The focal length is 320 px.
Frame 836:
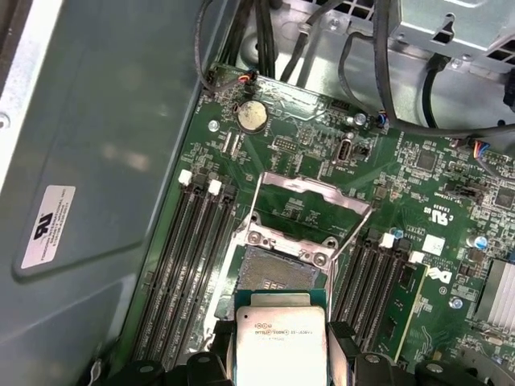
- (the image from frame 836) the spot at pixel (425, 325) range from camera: 21.4 centimetres
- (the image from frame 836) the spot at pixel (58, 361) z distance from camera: 15.7 centimetres
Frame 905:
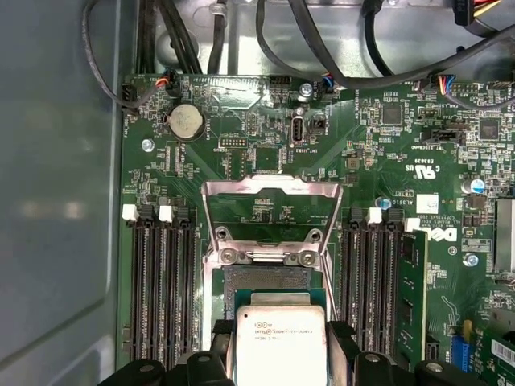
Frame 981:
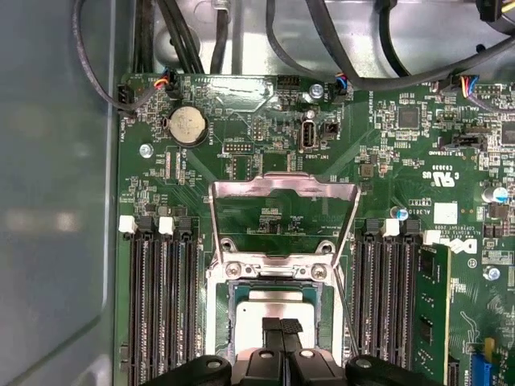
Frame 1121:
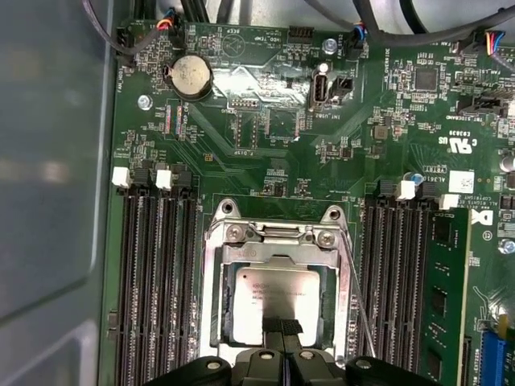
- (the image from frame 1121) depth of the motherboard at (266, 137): 16.6 centimetres
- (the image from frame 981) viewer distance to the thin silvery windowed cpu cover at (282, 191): 17.8 centimetres
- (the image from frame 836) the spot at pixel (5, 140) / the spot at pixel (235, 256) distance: 16.0 centimetres
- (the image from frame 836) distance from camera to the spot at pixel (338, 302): 21.3 centimetres
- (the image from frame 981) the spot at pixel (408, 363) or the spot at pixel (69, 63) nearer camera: the spot at pixel (69, 63)
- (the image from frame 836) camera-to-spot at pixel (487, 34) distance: 13.5 centimetres
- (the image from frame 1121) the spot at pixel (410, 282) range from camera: 16.3 centimetres
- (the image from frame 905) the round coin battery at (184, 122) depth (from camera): 18.6 centimetres
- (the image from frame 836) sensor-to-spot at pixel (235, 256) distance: 21.8 centimetres
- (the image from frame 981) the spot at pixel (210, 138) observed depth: 17.8 centimetres
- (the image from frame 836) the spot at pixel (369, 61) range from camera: 23.2 centimetres
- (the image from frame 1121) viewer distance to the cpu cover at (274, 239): 16.0 centimetres
